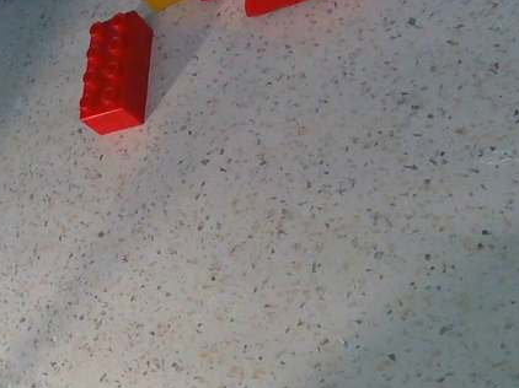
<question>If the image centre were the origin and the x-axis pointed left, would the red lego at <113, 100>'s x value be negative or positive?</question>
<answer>positive</answer>
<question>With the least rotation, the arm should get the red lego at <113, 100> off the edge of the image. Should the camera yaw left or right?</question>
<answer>right</answer>
